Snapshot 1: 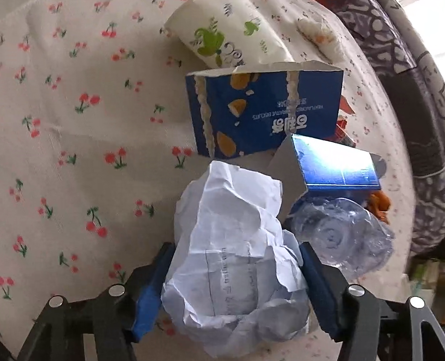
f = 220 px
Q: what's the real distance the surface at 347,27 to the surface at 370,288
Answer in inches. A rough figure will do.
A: The vector from the surface at 347,27 to the surface at 370,288 has a length of 24 inches.
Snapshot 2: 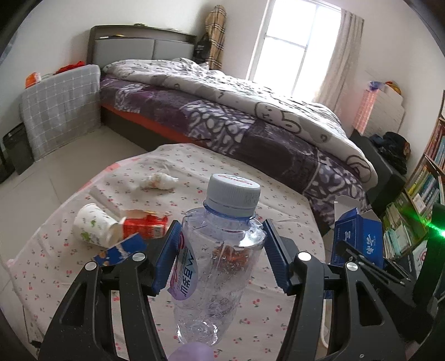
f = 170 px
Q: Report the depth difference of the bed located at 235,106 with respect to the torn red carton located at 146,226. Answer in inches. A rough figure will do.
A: Along the optical axis, the bed located at 235,106 is offset behind the torn red carton located at 146,226 by 17 inches.
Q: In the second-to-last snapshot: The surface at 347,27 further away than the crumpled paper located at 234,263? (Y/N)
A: Y
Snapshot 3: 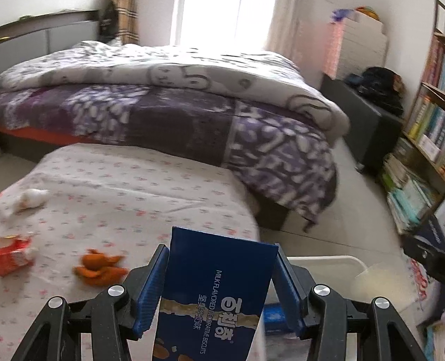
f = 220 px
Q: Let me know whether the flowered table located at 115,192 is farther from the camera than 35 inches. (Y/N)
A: N
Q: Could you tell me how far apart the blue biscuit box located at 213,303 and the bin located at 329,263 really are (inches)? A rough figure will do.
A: The actual distance between the blue biscuit box located at 213,303 and the bin located at 329,263 is close to 12 inches.
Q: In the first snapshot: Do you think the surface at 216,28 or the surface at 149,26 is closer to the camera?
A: Checking the surface at 216,28 against the surface at 149,26, the one with less depth is the surface at 216,28.
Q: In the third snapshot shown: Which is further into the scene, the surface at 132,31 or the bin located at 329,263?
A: Between the surface at 132,31 and the bin located at 329,263, the more distant from the lens is the surface at 132,31.
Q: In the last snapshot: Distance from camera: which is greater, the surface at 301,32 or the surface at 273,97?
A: Between the surface at 301,32 and the surface at 273,97, the one lying at greater depth is the surface at 301,32.
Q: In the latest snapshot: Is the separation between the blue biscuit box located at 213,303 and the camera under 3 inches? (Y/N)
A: N
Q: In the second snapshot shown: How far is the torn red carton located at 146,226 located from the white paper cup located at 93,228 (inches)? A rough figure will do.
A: A string stretched from the torn red carton located at 146,226 to the white paper cup located at 93,228 would measure 4 inches.
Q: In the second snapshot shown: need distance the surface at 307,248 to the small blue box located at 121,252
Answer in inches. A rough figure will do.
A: Measured point to point, the surface at 307,248 and the small blue box located at 121,252 are 15 inches apart.
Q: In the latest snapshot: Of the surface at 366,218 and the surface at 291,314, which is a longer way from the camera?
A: Of the surface at 366,218 and the surface at 291,314, the camera is farther from the surface at 366,218.
